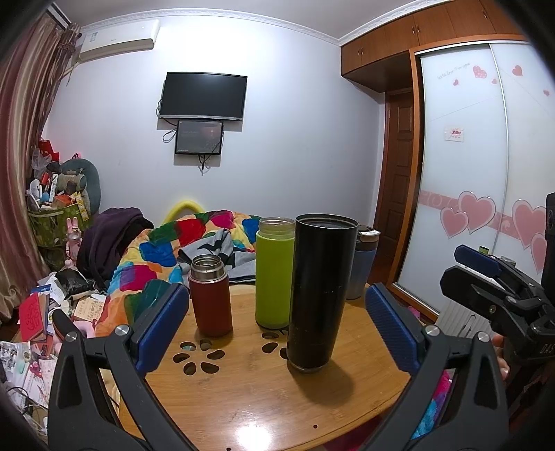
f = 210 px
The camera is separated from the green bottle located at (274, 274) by 304 mm.
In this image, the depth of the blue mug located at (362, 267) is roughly 392 mm.
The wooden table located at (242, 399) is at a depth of 190 mm.
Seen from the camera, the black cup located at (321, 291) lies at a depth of 196 mm.
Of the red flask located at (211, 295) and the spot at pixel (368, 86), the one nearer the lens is the red flask located at (211, 295).
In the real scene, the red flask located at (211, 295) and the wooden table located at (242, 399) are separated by 149 mm, point to point.
